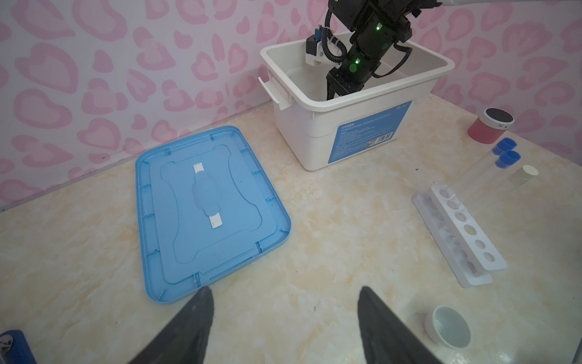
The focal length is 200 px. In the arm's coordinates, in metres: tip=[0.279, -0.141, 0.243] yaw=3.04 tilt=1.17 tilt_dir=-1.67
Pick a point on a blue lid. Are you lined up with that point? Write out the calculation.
Blue lid: pixel (213, 216)
Going straight down, the gripper lands at: (281, 344)
Error right in the image ~ -0.127 m
Error up in the image ~ 0.182 m
Image right, in the arm's axes = (cos(yaw), sin(yaw)) = (cos(3.04), sin(3.04)) = (-0.995, 0.101)
Image up, in the arm's axes = (-sin(yaw), cos(yaw)) = (-0.101, -0.995)
Move = error right * image right + error up * image up = -0.127 * (-0.995, 0.101) + 0.182 * (-0.101, -0.995) = (0.108, -0.194) m
New position = tip + move = (0.279, -0.141) + (0.108, -0.194) = (0.387, -0.335) m
Distance to move = sqrt(0.108**2 + (-0.194)**2) = 0.222 m
Lined up (within 0.02 m)? 0.222 >= 0.02, so no
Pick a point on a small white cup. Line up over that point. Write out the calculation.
Small white cup: pixel (447, 329)
Going straight down, the gripper lands at: (281, 344)
Error right in the image ~ 0.222 m
Error up in the image ~ 0.012 m
Image right, in the arm's axes = (cos(yaw), sin(yaw)) = (cos(3.04), sin(3.04)) = (-0.995, 0.101)
Image up, in the arm's axes = (-sin(yaw), cos(yaw)) = (-0.101, -0.995)
Move = error right * image right + error up * image up = 0.222 * (-0.995, 0.101) + 0.012 * (-0.101, -0.995) = (-0.222, 0.010) m
New position = tip + move = (0.279, -0.141) + (-0.222, 0.010) = (0.057, -0.131) m
Distance to move = sqrt((-0.222)**2 + 0.010**2) = 0.222 m
Lined up to begin with (within 0.02 m)? 0.222 >= 0.02, so no
